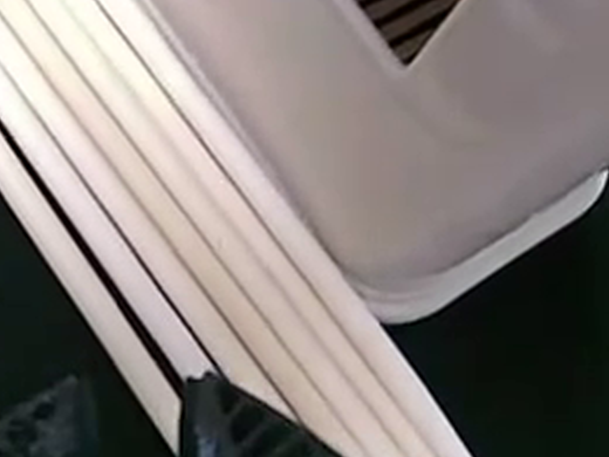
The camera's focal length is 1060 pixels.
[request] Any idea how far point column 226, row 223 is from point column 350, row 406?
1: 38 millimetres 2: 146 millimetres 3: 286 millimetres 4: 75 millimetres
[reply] 1
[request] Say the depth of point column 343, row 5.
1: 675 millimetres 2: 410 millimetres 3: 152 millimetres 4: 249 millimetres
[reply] 3
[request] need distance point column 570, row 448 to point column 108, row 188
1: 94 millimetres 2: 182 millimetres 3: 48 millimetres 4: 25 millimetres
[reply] 1
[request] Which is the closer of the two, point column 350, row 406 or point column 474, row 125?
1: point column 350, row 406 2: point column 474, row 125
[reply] 2
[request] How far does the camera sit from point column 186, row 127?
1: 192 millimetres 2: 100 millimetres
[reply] 1
